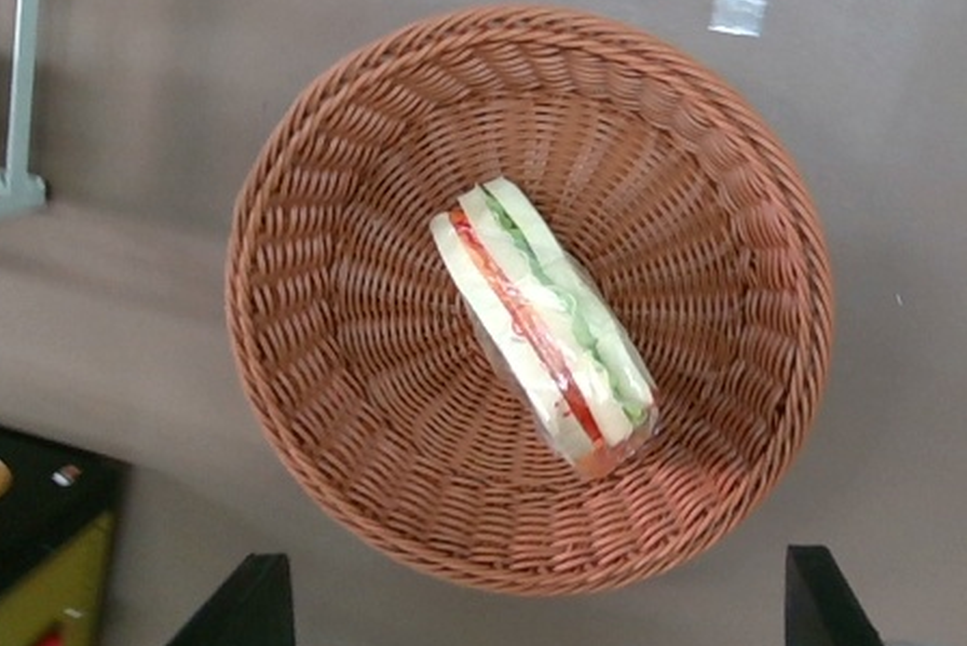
Q1. How far am I from the basket seen at (331, 372), measured at the fingertips?
A. 662mm B. 317mm
A1. B. 317mm

Q2. How far am I from the sandwich seen at (545, 325), measured at the fingertips?
A. 201mm B. 104mm
A2. A. 201mm

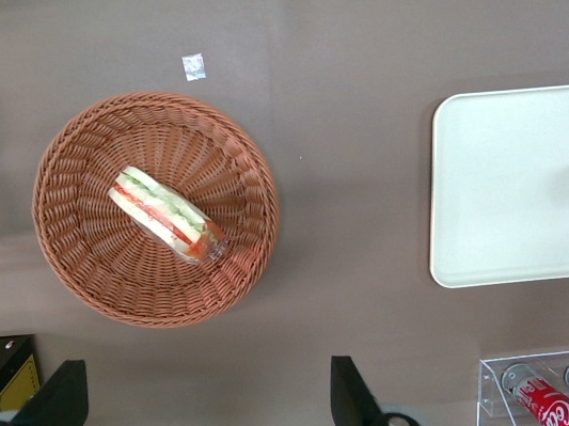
Q3. How far am I from the basket seen at (84, 259), measured at the fingertips?
A. 1321mm B. 239mm C. 422mm D. 747mm
A3. C. 422mm

Q4. How far am I from the sandwich seen at (168, 214), measured at the fingertips?
A. 301mm B. 619mm C. 147mm D. 71mm
A4. A. 301mm

